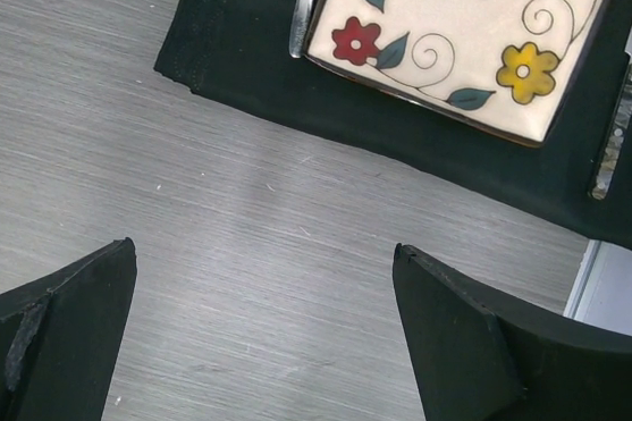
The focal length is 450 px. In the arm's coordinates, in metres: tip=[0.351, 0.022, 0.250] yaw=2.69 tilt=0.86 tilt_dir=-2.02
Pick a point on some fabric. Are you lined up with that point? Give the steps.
Fabric: pixel (225, 48)
Spot straight below the gripper: (266, 213)
Gap right in the picture ≈ -0.035 m
Gap up in the picture ≈ 0.136 m
Picture right, in the arm's axes = (cos(yaw), sin(yaw)) = (cos(2.69), sin(2.69)) = (-0.900, 0.436)
Picture up, in the arm's axes = (-sin(yaw), cos(yaw)) = (-0.436, -0.900)
Move = gap right × picture right + gap up × picture up = -0.035 × (-0.900, 0.436) + 0.136 × (-0.436, -0.900) = (-0.028, -0.138) m
New position = tip + move = (0.351, 0.022) + (-0.028, -0.138) = (0.323, -0.116) m
Length of the move = √((-0.028)² + (-0.138)²) = 0.141 m
Lined up (within 0.02 m)? 0.141 ≥ 0.02, so no
